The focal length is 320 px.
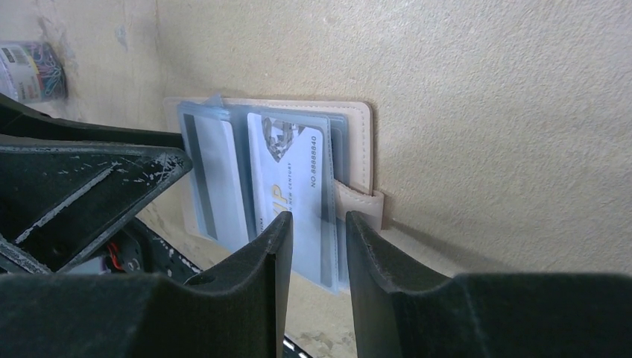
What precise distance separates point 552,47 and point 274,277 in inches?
4.18

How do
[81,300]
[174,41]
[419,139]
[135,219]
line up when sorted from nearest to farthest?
[81,300], [419,139], [174,41], [135,219]

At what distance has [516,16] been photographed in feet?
0.323

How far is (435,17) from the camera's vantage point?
112mm

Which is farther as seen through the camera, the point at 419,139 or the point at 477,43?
the point at 419,139

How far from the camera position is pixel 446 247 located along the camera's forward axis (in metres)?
0.139

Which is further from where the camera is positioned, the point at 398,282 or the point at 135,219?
the point at 135,219

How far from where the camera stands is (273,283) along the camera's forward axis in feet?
0.281

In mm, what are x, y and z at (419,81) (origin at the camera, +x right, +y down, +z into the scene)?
(37, -39, 122)

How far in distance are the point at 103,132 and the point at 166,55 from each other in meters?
0.064

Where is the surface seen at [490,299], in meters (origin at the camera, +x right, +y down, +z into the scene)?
(0.017, 0.012, 0.032)

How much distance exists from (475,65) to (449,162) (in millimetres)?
36

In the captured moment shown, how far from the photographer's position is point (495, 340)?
3.0 cm

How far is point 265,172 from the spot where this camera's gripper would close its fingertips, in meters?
0.043

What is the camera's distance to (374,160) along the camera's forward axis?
0.146 meters

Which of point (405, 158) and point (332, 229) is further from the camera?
point (332, 229)

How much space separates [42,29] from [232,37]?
11.07 inches

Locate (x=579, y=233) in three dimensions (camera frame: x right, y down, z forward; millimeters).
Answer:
(87, 17, 108)

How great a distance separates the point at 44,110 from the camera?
39.6 centimetres

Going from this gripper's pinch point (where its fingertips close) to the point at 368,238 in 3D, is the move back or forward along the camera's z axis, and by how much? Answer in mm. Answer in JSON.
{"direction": "back", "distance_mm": 44}

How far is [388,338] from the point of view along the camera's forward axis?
60mm

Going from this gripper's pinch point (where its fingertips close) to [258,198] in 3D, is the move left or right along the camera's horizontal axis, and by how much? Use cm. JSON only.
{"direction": "left", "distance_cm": 3.4}

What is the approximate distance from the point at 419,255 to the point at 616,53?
0.321 ft

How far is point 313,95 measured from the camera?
15.3 cm

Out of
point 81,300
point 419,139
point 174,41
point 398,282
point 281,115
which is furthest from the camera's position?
point 174,41

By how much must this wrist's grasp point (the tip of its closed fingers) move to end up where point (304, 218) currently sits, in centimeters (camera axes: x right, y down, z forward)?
(-0.7, 0.2, 1.7)
